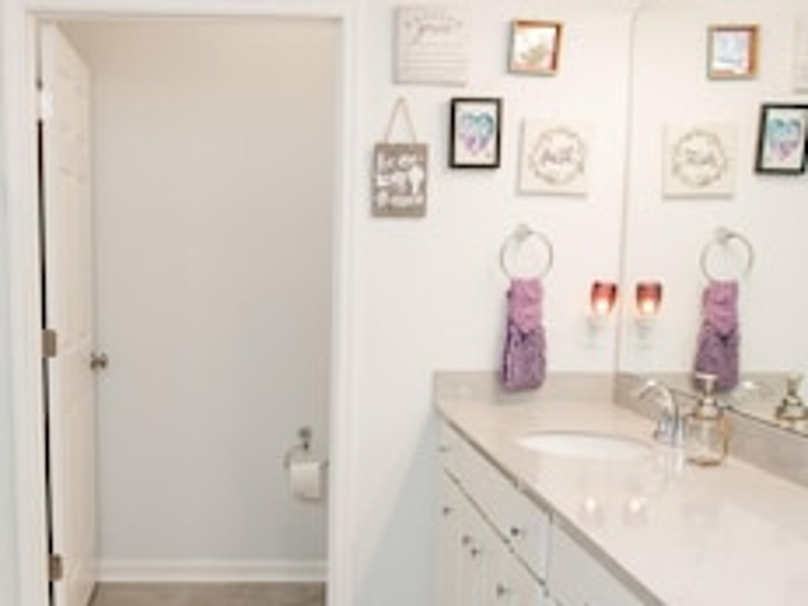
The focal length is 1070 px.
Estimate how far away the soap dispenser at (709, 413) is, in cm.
249.6
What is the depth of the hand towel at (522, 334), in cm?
313.1
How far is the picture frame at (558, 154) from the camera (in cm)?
311.9
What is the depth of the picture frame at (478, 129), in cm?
308.6
